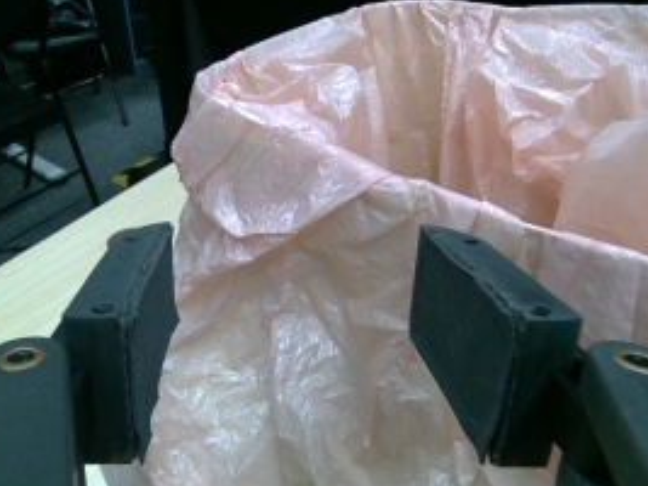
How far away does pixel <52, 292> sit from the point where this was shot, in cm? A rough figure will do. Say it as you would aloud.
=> Fifty-one centimetres.
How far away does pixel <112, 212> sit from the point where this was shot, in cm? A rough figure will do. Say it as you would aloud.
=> Sixty-two centimetres.
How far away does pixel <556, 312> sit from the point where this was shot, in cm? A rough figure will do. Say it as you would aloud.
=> Eight centimetres.
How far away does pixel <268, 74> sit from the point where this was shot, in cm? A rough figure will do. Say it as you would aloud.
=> Eighteen centimetres.
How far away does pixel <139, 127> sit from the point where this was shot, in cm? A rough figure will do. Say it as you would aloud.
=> Two hundred nineteen centimetres.
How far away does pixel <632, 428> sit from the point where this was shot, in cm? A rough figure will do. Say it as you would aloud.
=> Six centimetres.
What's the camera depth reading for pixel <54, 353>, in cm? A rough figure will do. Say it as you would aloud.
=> Six centimetres.
